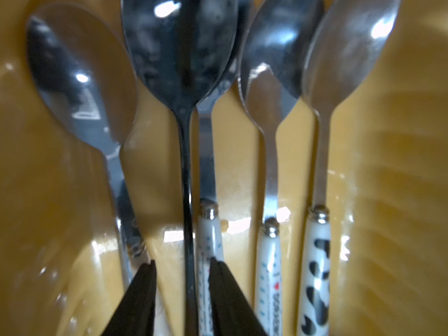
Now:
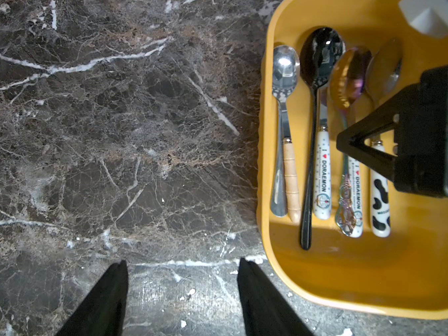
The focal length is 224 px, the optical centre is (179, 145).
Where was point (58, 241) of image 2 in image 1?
out of view
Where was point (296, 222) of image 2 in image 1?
out of view
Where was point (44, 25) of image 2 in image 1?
out of view
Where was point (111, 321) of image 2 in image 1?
on the gripper
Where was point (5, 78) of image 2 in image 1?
out of view
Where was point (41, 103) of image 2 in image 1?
out of view
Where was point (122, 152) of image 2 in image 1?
out of view
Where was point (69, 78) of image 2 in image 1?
out of view
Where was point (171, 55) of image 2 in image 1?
out of view
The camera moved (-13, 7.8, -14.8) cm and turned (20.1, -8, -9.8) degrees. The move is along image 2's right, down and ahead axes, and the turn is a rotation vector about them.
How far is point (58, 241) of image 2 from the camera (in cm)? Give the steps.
Match in image 1: out of view, so can't triangulate
Estimated depth: about 25.3 cm
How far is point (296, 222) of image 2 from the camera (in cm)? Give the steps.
Match in image 1: out of view, so can't triangulate
Estimated depth: about 22.5 cm
